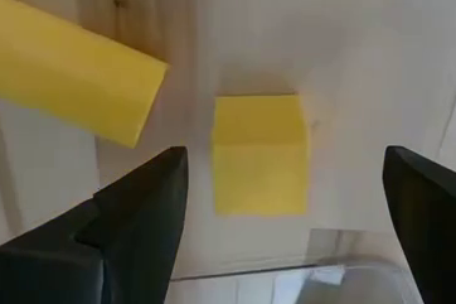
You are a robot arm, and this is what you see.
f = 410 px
**Question:** Determine the left-right offset of the yellow block located at (20, 54) from the fingertips. A rough figure will do.
**Answer:** 0.07 meters left

**Question:** gripper pushed 0.04 meters where it points... still short of the yellow block located at (20, 54)? Yes or no?
**Answer:** no

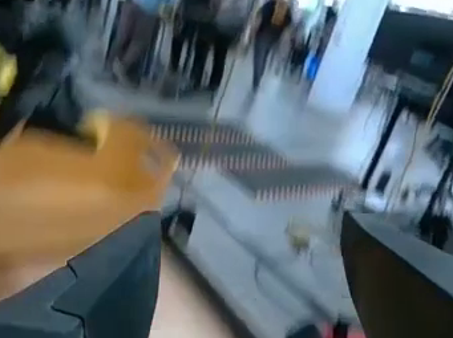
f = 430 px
**Question:** Determine the left-right offset of the yellow bin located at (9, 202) from the fingertips. A rough figure will do.
**Answer:** 0.22 meters left

**Question:** gripper pushed 0.1 meters where it points... still short of the yellow bin? Yes or no?
**Answer:** yes

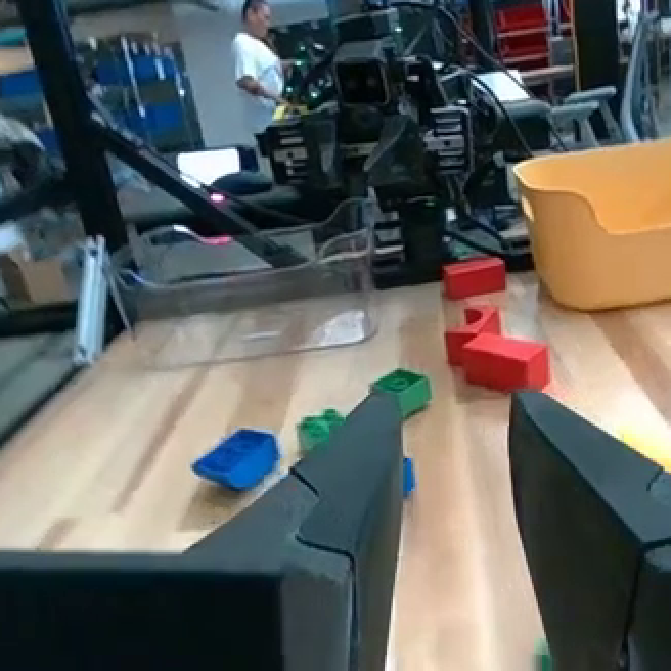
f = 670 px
**Question:** Determine the left-right offset of the blue block located at (240, 463) from the fingertips. A rough figure will do.
**Answer:** 0.10 meters left

**Question:** gripper pushed 0.15 meters where it points... still short of the blue block located at (240, 463)? Yes or no?
**Answer:** yes

